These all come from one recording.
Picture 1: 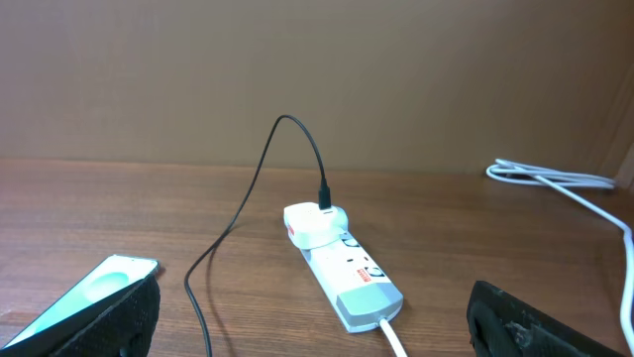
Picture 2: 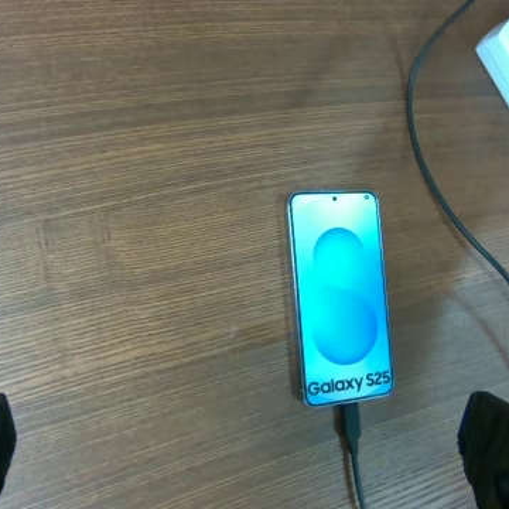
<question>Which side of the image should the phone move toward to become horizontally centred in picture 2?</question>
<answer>left</answer>
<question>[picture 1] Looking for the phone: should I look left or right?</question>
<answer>left</answer>
